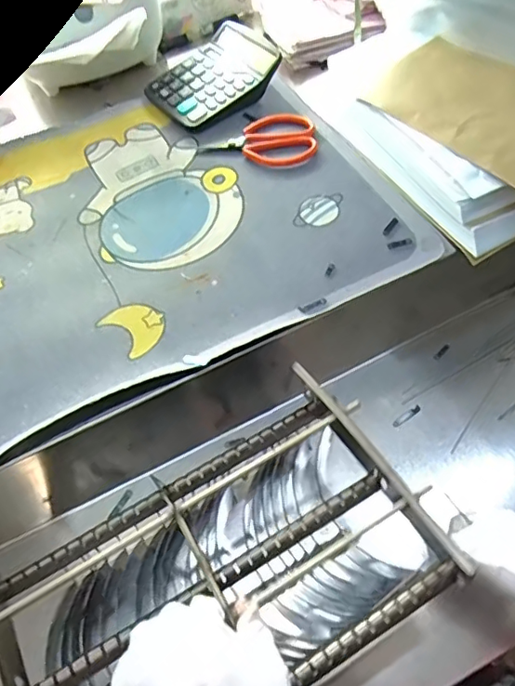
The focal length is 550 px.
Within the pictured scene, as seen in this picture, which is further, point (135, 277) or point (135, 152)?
point (135, 152)

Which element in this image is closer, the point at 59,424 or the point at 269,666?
the point at 269,666

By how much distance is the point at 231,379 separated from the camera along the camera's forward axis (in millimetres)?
631

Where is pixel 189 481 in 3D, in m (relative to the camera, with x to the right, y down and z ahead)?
(-0.059, 0.120, 0.475)

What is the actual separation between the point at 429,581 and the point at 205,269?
326 millimetres

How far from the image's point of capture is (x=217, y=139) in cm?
62.1

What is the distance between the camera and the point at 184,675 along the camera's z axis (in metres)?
0.325

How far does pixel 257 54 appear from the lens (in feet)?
2.124

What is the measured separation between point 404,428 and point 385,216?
0.225 meters

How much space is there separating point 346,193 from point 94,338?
28.8 centimetres

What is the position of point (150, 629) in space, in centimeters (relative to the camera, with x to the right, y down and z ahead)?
(-6.9, 18.4, 35.2)

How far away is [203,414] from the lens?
0.621 metres

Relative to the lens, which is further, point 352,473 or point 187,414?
point 187,414

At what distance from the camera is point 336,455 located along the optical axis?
0.499m

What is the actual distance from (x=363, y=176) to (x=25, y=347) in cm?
37.4

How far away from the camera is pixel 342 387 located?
23.89 inches

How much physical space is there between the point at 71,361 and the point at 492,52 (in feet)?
1.830

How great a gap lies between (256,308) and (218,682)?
0.292 m

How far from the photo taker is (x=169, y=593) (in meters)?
0.464

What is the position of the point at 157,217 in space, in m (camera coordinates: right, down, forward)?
(-0.103, -0.129, 0.569)

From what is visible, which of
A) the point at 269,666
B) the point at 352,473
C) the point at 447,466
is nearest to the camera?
the point at 269,666

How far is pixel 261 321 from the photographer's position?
0.492m

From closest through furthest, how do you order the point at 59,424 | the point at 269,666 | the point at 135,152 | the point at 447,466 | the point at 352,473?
1. the point at 269,666
2. the point at 59,424
3. the point at 352,473
4. the point at 447,466
5. the point at 135,152
